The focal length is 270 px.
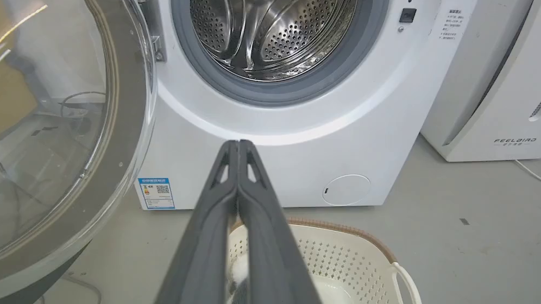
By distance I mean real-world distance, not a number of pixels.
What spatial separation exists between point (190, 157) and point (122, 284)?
295 mm

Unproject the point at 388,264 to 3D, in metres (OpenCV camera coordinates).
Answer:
(0.191, 0.184, 0.465)

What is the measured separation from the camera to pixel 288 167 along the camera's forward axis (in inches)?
23.32

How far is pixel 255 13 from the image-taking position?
734mm

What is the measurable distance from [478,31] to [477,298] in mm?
653

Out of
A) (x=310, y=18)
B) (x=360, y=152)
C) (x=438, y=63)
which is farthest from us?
(x=310, y=18)

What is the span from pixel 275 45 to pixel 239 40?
112 mm

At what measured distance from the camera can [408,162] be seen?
0.897 meters

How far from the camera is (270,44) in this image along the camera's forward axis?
0.792 meters

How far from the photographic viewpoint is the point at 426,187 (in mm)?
823

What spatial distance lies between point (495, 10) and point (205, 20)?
0.751 metres

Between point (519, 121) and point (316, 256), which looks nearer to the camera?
point (316, 256)

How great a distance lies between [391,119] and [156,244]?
0.577 meters

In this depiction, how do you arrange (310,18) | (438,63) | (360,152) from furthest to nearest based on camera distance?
(310,18)
(360,152)
(438,63)

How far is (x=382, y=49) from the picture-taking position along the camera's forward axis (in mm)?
463

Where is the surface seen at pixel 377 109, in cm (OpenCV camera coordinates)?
(20.0, -8.1, 51.7)

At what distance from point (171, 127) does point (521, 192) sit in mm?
1000

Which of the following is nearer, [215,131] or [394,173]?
[215,131]

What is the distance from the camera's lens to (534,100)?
74.5cm

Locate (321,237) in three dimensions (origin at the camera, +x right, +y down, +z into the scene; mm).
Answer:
(93, 160, 520)

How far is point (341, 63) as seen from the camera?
0.474m

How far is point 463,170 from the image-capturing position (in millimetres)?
888
